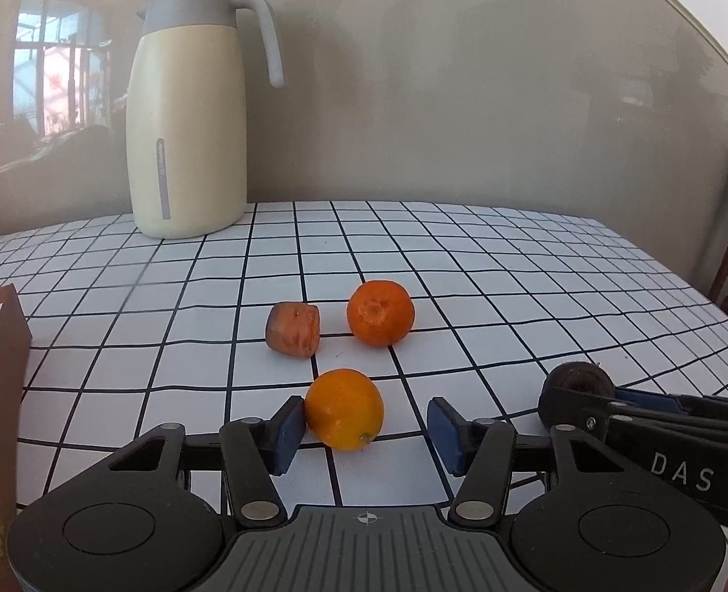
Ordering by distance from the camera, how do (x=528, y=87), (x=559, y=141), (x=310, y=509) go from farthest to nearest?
(x=559, y=141) > (x=528, y=87) > (x=310, y=509)

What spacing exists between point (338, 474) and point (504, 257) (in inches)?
11.39

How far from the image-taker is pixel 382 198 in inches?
19.69

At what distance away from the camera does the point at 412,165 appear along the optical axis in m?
0.484

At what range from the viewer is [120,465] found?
0.066m

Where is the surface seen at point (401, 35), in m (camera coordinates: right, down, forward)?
(0.047, -0.341, 0.389)

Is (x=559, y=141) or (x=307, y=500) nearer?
(x=307, y=500)

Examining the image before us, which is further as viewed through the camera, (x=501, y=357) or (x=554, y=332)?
(x=554, y=332)

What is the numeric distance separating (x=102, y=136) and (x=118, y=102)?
0.053 meters

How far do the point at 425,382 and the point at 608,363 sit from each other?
0.144 meters

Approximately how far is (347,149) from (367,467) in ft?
1.351

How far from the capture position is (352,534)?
0.053m

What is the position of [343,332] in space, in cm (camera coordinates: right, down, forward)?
(-1.3, 2.3, 22.8)

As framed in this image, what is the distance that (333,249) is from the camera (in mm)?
334

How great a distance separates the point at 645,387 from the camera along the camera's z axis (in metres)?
0.197

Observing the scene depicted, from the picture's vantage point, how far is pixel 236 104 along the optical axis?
0.312 meters

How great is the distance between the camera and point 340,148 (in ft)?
1.493

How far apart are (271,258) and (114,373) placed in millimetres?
169

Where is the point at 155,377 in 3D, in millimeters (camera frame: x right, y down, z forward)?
(-116, 44, 177)

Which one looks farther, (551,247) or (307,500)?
(551,247)

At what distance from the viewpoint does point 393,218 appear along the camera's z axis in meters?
0.420

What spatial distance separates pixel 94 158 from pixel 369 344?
0.465 meters

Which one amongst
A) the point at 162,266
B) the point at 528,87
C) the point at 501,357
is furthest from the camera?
the point at 528,87
